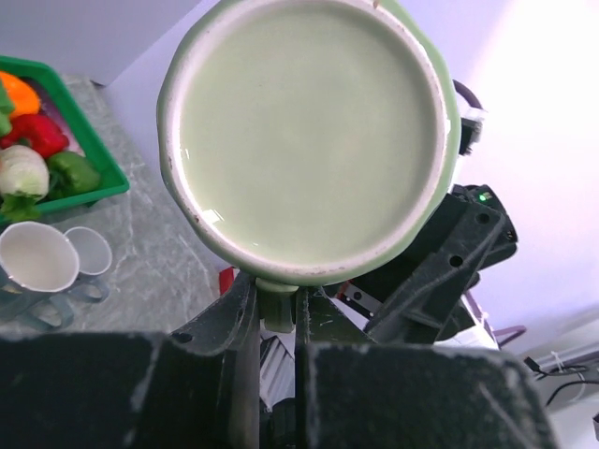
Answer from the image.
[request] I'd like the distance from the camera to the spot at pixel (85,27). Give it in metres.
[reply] approximately 0.64 m
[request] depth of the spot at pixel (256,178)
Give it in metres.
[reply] approximately 0.10 m
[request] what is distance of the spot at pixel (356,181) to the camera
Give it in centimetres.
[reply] approximately 10 cm
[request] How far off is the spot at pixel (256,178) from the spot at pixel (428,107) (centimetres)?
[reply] approximately 5 cm
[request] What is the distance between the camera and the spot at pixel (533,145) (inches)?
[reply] approximately 27 in
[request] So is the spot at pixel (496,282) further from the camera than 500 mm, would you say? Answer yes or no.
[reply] yes
